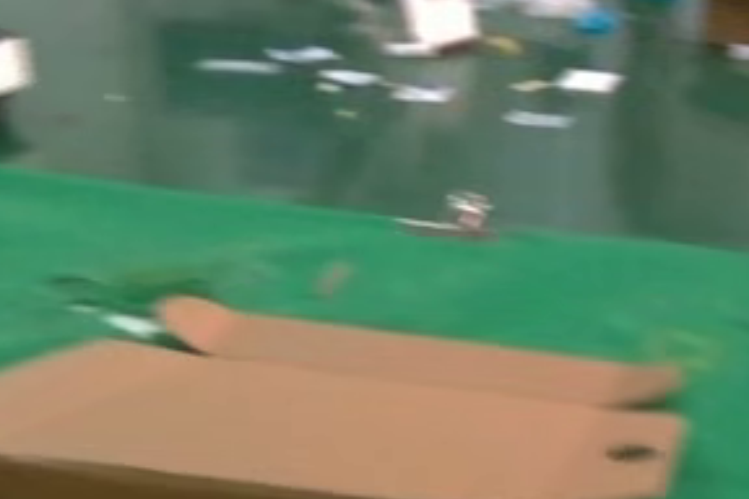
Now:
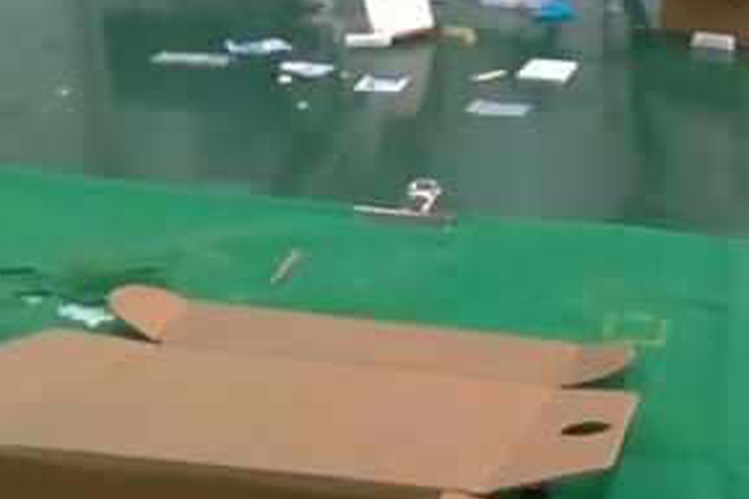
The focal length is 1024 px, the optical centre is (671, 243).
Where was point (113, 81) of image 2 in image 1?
[164, 88]
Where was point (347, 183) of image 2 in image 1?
[388, 193]
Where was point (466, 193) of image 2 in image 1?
[508, 206]
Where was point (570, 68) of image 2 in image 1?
[612, 80]
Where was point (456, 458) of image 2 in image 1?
[501, 481]
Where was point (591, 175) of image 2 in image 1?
[630, 187]
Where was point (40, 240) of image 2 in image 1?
[90, 249]
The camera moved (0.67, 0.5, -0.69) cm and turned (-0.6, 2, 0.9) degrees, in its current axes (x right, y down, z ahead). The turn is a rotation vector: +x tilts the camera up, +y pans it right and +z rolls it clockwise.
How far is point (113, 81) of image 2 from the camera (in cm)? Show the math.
Match in image 1: (164, 88)
Lens distortion: small
Corrected for the turn = (164, 88) rotated by (0.6, -2, -0.9) degrees = (115, 83)
Shift in x = 115 - 113 = 2 px, too small to triangulate
Depth ≈ 330.6 cm
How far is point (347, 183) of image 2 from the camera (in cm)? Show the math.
Match in image 1: (388, 193)
Lens distortion: small
Corrected for the turn = (388, 193) rotated by (0.6, -2, -0.9) degrees = (348, 186)
Shift in y = 186 - 183 = 3 px, too small to triangulate
Depth ≈ 274.3 cm
